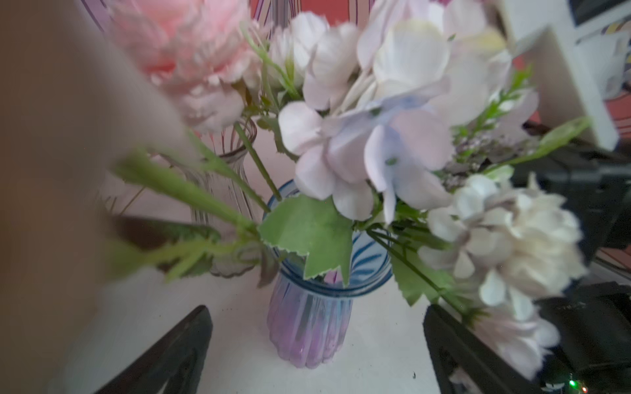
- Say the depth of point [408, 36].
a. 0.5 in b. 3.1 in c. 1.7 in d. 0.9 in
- b. 3.1 in
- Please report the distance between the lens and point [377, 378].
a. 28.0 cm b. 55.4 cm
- a. 28.0 cm
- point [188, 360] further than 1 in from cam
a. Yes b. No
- a. Yes
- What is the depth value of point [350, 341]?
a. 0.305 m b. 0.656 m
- a. 0.305 m
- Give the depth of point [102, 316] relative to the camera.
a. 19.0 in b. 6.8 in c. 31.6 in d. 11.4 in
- d. 11.4 in
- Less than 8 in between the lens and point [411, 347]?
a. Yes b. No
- b. No
